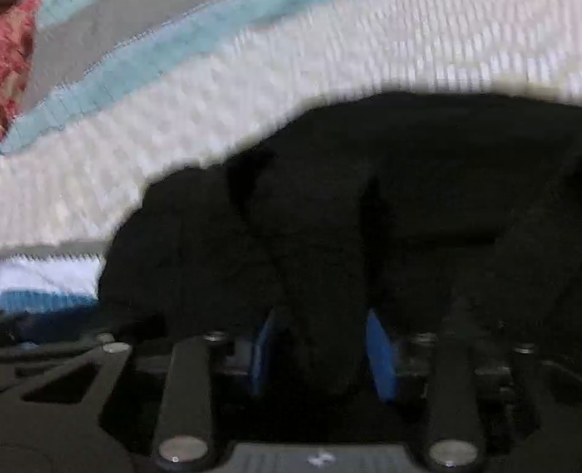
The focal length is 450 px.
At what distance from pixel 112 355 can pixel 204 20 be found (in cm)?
56.6

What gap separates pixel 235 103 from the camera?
39.7cm

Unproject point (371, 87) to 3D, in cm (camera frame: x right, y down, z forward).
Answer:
(5.4, -10.1, 29.5)

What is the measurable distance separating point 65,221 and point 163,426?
1.414 ft

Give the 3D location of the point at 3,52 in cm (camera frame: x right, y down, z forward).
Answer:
(-68.8, -41.9, 86.4)

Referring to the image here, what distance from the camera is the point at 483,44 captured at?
25.4 centimetres

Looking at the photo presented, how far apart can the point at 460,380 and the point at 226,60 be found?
46.8 centimetres

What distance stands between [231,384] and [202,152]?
0.307 metres

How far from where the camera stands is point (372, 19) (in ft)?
1.175

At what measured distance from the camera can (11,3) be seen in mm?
1203

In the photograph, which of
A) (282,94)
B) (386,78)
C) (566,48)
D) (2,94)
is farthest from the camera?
(2,94)

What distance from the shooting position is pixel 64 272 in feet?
1.228

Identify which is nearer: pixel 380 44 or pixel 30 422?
pixel 30 422

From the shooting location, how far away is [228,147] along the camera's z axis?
1.160 feet

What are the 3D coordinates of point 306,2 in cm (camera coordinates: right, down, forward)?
(1.4, -26.0, 46.3)

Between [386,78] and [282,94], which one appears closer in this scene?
[386,78]

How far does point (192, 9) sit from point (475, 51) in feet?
1.489

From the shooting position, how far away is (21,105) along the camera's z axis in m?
0.824

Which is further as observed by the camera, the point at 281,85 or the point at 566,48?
the point at 281,85

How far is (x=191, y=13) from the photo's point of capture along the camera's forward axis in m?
0.569

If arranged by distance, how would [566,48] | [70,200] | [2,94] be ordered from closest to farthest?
[566,48] → [70,200] → [2,94]

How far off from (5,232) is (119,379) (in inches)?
22.80

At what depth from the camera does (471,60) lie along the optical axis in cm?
25.2
